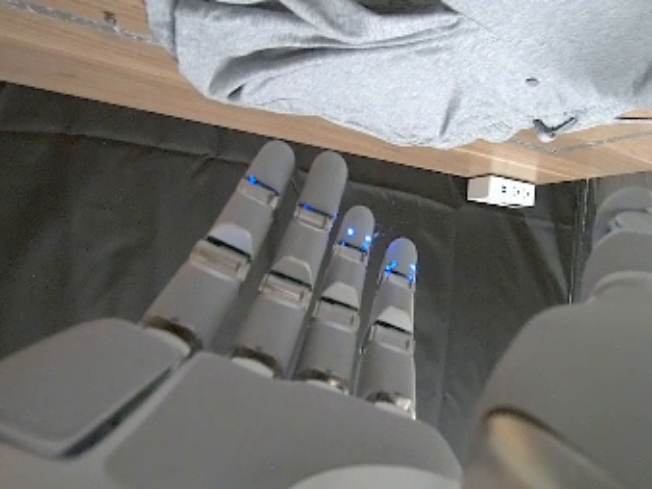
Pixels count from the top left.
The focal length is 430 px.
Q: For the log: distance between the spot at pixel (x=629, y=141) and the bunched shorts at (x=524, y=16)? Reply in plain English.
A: About 40.2 centimetres, straight-line.
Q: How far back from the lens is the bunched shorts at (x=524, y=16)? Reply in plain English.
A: The depth is 31.7 centimetres.
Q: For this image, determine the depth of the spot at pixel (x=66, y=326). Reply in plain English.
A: Roughly 62.6 centimetres from the viewpoint.
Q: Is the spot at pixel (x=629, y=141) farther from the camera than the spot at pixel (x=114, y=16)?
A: Yes.
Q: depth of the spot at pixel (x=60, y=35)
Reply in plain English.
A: About 46.3 centimetres from the camera.
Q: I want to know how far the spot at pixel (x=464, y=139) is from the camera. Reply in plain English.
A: It's 59.1 centimetres away.
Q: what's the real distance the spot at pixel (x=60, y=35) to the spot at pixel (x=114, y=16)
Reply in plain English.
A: About 9.5 centimetres, straight-line.
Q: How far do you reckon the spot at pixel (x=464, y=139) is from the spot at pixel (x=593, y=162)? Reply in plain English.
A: Around 30.0 centimetres, point to point.
